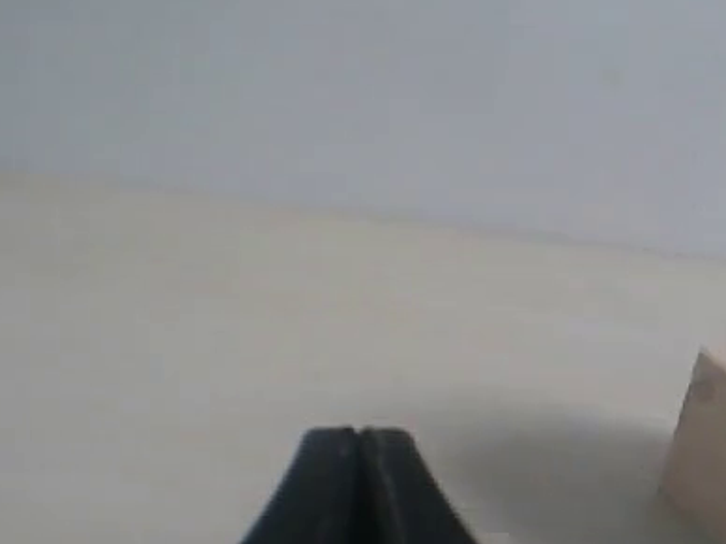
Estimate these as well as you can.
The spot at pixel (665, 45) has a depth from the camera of 62.4 cm.
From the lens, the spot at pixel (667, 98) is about 64.2 cm away.
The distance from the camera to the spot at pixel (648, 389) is 51.9 cm.
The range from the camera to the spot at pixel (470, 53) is 63.4 cm.
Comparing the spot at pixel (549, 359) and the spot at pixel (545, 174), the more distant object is the spot at pixel (545, 174).
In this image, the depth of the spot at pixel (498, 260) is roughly 63.6 cm.
